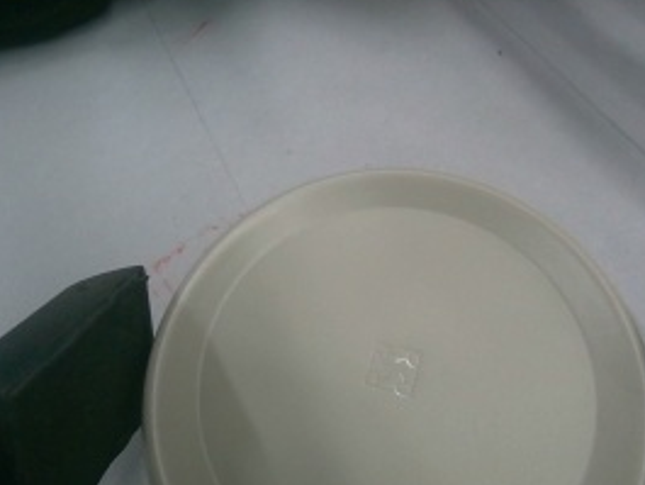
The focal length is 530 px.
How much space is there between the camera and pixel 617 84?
13.7 centimetres

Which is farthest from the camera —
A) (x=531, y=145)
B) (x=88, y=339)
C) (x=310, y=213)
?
(x=531, y=145)

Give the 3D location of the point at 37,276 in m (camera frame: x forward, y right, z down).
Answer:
(0.122, -0.063, 0.008)

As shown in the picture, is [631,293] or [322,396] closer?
[322,396]

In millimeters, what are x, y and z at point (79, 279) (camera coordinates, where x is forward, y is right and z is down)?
(120, -54, 8)

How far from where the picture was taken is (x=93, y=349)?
0.070 m

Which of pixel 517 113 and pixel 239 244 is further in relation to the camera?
pixel 517 113

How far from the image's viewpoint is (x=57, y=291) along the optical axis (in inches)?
4.69

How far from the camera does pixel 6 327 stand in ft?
0.379

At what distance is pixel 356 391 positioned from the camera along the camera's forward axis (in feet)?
0.255

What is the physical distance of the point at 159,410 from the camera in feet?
0.248

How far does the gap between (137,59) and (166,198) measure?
0.176ft

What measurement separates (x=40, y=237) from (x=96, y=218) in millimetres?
13

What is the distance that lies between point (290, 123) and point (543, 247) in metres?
0.079

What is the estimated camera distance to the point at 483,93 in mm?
140

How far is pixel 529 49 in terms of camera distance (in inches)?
5.79

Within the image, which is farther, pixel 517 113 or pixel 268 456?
pixel 517 113

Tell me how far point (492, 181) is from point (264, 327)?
0.070m

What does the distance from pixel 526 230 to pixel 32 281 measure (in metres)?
0.105

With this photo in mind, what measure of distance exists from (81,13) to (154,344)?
13.6 centimetres

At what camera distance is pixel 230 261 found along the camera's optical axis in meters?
0.087

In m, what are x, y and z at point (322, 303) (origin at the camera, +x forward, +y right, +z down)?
(0.084, 0.000, 0.010)

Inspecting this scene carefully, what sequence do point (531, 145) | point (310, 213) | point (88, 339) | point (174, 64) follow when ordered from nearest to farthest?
1. point (88, 339)
2. point (310, 213)
3. point (531, 145)
4. point (174, 64)
